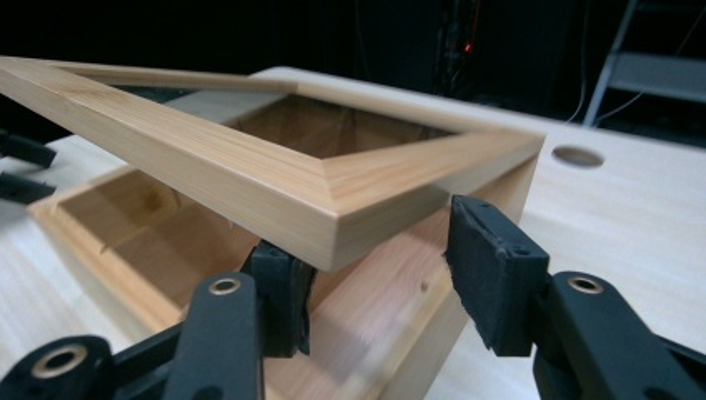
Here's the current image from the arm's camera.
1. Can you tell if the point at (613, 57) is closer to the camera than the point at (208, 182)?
no
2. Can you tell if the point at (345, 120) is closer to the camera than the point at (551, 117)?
yes
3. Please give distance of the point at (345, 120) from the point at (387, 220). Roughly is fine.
Best guess: 24 centimeters.
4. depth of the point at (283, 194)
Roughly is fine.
Close to 7 centimeters.
